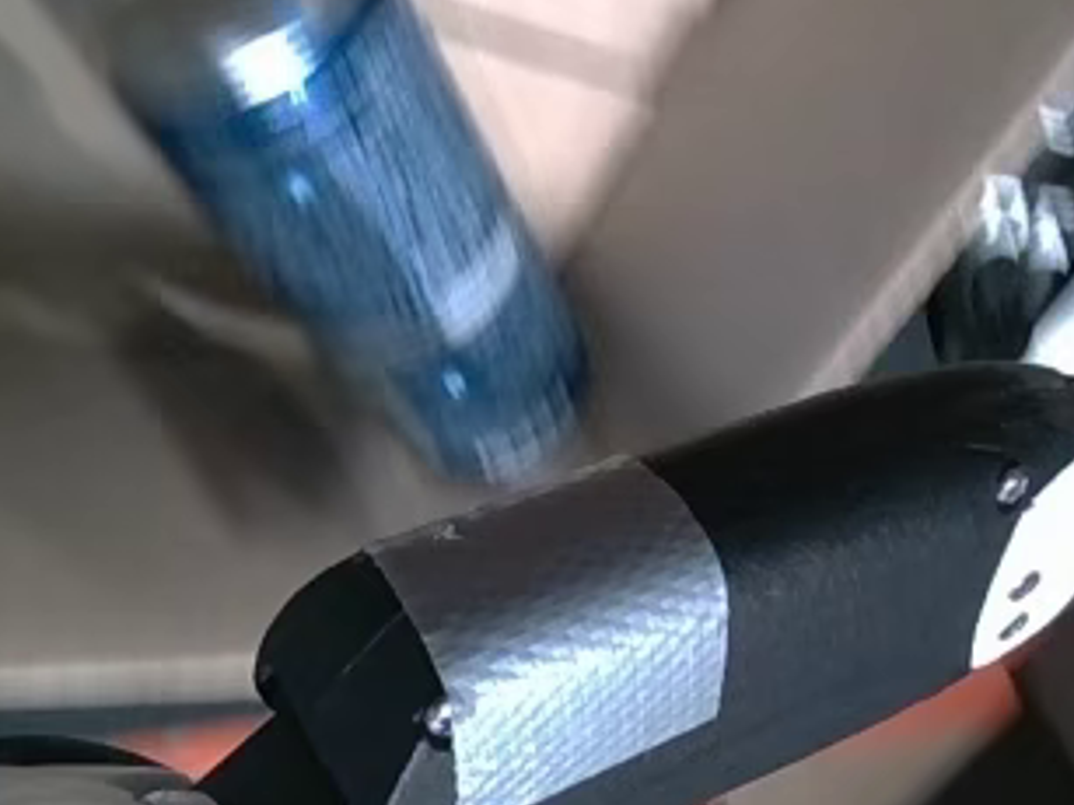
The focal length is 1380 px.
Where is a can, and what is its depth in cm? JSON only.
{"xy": [278, 68], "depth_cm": 21.3}
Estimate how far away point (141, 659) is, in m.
0.253
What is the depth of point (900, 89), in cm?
24.6
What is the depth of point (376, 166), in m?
0.234
